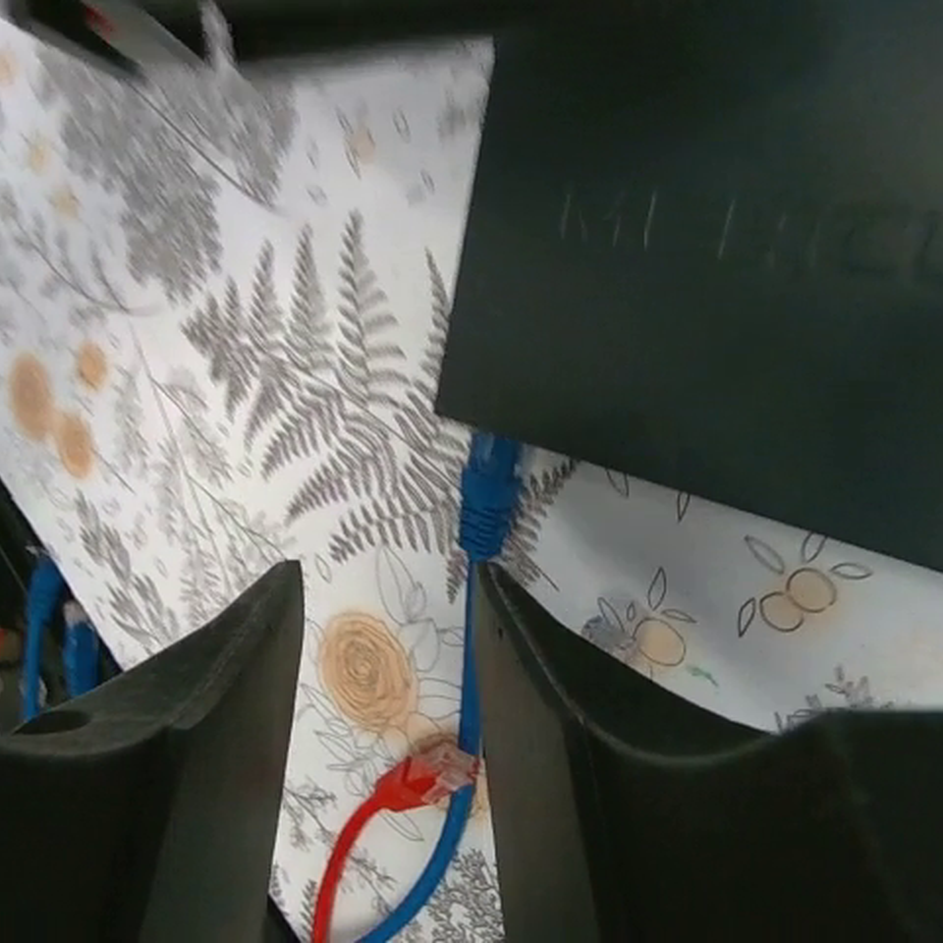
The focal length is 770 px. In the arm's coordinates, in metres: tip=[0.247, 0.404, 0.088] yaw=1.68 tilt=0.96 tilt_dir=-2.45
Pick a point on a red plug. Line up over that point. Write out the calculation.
Red plug: pixel (435, 775)
Going straight down, the gripper lands at: (544, 531)
Error right in the picture ≈ -0.024 m
Error up in the picture ≈ -0.070 m
Picture right, in the arm's axes = (cos(yaw), sin(yaw)) = (cos(1.68), sin(1.68)) = (-0.109, 0.994)
Picture up, in the arm's axes = (-sin(yaw), cos(yaw)) = (-0.994, -0.109)
Move = error right × picture right + error up × picture up = -0.024 × (-0.109, 0.994) + (-0.070) × (-0.994, -0.109) = (0.072, -0.016) m
Goal = tip + move = (0.247, 0.404) + (0.072, -0.016) = (0.319, 0.388) m
Length of the move = √(0.072² + (-0.016)²) = 0.074 m
Already lined up (within 0.02 m)? 0.074 ≥ 0.02, so no
